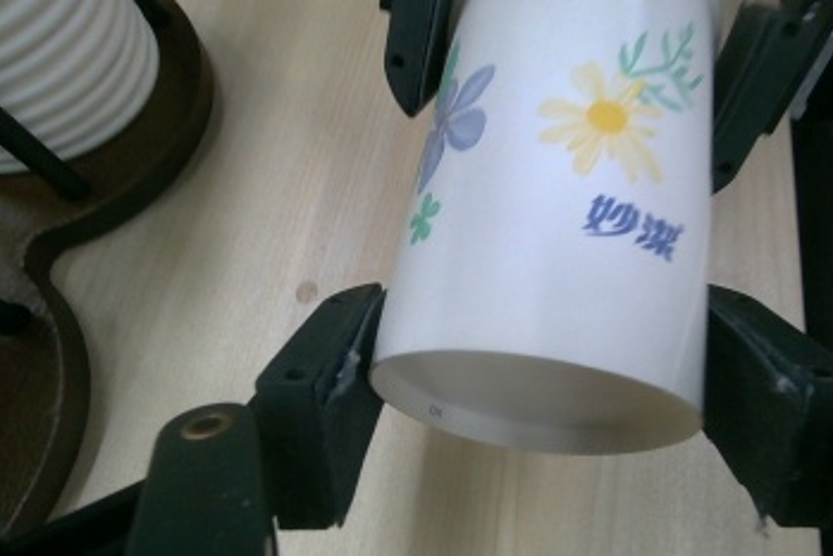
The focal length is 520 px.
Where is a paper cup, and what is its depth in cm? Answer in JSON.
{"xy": [543, 342], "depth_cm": 5.8}
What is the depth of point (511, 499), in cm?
13.6
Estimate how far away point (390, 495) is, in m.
0.13
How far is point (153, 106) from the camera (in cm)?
15.4
